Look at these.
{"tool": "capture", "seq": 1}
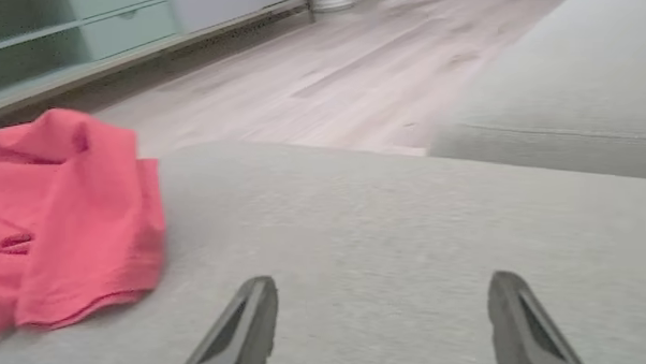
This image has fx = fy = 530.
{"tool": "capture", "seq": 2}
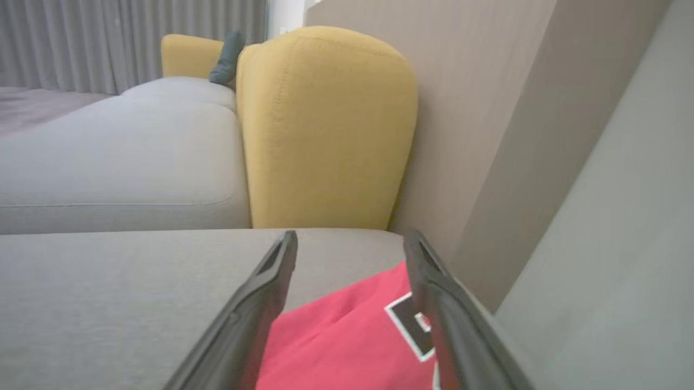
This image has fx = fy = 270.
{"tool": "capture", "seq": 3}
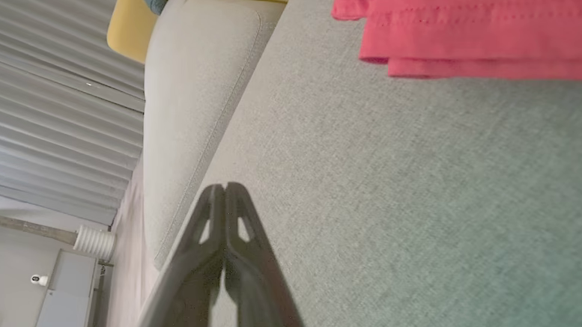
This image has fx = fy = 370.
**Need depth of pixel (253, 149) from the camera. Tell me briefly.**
0.31 meters from the camera.

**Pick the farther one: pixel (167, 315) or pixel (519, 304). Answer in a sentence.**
Pixel (519, 304) is further.

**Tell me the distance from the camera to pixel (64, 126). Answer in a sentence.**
I'd say 3.42 meters.

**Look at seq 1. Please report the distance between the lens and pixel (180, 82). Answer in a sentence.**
The depth is 2.44 meters.

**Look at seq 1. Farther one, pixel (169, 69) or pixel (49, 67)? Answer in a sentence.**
Pixel (169, 69) is further.

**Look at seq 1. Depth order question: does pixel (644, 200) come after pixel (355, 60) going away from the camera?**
no

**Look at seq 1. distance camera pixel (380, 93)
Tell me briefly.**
1.83 meters or so.

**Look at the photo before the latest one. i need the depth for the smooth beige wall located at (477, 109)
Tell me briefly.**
0.43 meters.

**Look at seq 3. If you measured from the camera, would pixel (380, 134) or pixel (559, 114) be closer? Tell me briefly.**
Going with pixel (559, 114).

